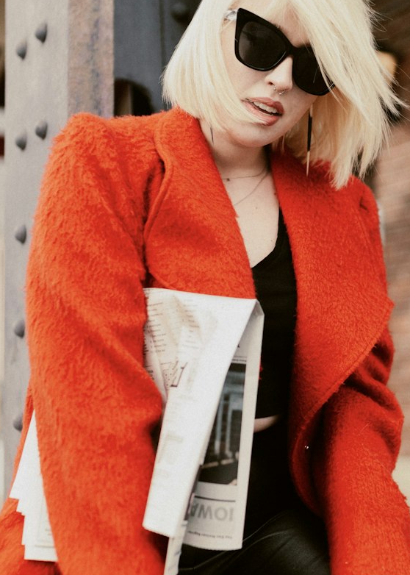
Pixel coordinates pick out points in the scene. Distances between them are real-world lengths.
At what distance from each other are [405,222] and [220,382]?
7.32m

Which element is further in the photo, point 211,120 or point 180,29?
point 180,29

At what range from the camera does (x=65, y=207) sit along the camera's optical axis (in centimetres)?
147

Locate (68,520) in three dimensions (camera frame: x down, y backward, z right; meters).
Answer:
(0.34, -1.31, -0.20)

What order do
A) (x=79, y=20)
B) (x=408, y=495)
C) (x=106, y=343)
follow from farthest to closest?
(x=408, y=495)
(x=79, y=20)
(x=106, y=343)

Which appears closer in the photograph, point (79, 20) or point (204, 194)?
point (204, 194)

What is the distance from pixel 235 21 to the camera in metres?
1.67

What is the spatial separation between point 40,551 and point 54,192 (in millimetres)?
569

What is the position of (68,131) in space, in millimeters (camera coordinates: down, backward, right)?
(-259, -1559, -227)

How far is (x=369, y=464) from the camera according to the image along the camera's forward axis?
1632 mm

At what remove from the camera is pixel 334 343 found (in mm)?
1657

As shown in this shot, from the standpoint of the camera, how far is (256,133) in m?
1.71

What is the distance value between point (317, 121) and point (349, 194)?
0.16m

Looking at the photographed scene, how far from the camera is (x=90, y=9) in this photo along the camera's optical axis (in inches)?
82.3

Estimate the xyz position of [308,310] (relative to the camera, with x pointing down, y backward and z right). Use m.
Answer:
(0.04, -1.66, 0.19)

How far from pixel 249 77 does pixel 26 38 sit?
75cm

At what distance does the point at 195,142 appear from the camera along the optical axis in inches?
66.7

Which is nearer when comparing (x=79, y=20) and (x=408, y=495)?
(x=79, y=20)

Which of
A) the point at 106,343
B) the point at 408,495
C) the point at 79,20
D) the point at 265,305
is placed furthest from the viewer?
the point at 408,495

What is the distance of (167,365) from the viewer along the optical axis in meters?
1.48

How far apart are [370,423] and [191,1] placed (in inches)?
47.9

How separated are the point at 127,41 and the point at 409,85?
21.3 ft

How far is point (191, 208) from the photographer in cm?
159
